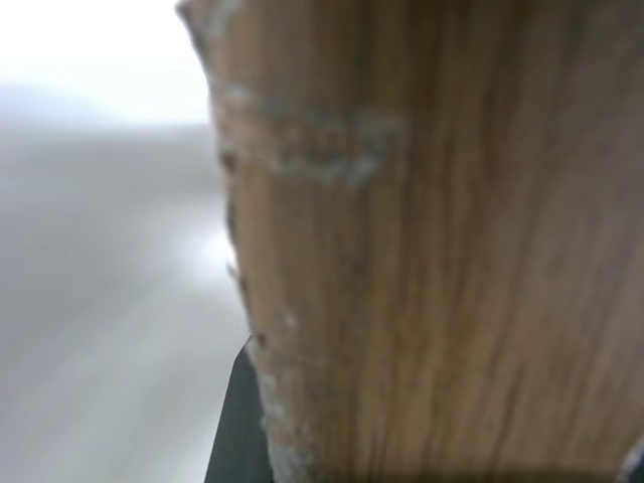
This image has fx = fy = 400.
The distance between the camera and the point at (564, 107) comes out to 0.044 metres.
Measured point to point, the point at (593, 416) and the point at (421, 250) are 0.036 metres apart.
Measured point to point, the point at (485, 318) and the point at (559, 266) are 0.012 metres apart.
Relative to the camera, the point at (485, 318) sits at a depth of 0.054 metres.
A string stretched from the point at (289, 388) to the point at (564, 107) would measure 0.054 metres.
From the look of it, the point at (301, 260) is 0.055 metres from the camera.
The point at (559, 266) appears at a camera distance of 0.051 metres.
